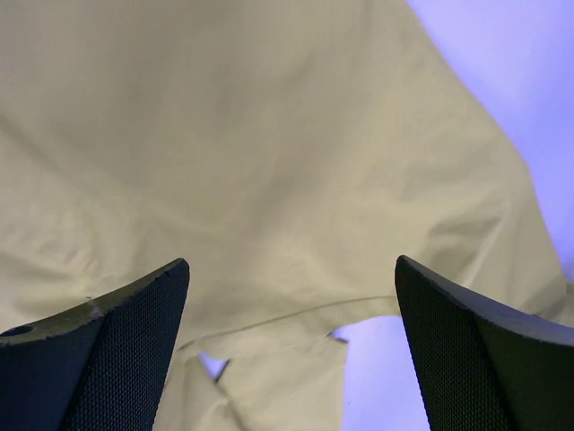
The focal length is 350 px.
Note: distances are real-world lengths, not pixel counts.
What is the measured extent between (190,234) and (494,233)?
35.8 cm

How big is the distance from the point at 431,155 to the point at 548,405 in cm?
28.9

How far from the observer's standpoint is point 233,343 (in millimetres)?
288

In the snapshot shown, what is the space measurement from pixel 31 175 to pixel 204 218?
98mm

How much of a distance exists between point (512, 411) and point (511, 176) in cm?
39.5

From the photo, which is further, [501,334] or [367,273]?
[367,273]

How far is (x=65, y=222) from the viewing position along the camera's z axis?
200 millimetres

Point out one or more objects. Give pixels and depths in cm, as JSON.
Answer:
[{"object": "pale cloth", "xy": [269, 162], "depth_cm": 24.8}]

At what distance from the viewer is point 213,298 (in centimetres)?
26.4

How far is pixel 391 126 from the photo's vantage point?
11.37 inches

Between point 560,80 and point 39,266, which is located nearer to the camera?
point 39,266

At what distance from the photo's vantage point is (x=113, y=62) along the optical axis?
0.607 feet

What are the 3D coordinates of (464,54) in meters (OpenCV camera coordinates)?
(0.150, -0.141, 0.302)

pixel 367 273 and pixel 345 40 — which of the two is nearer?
pixel 345 40

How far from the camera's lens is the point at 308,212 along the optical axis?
0.278 meters

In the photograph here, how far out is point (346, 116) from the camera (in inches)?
10.44

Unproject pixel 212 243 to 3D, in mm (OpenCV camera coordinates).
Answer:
(-56, 19, 248)

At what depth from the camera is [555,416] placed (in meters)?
0.061
